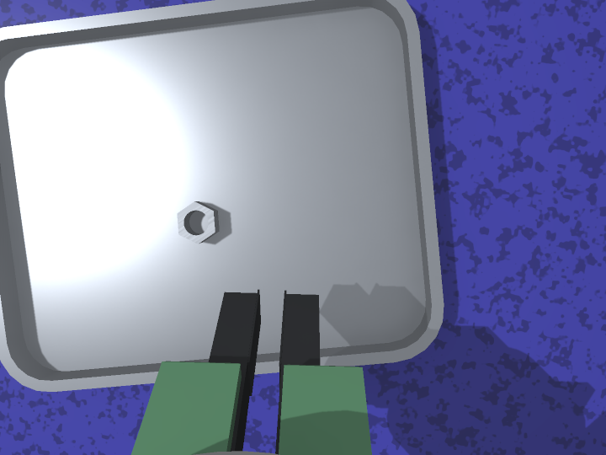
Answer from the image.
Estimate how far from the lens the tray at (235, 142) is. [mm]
That's 207mm.
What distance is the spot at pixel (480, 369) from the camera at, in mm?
Roughly 210mm from the viewpoint.
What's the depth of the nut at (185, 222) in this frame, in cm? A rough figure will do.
Somewhere near 20cm.
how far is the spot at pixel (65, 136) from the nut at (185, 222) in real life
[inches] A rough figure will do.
My estimate is 3in.
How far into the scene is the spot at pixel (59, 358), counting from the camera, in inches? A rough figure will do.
Looks like 8in.
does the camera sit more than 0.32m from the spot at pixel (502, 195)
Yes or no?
no
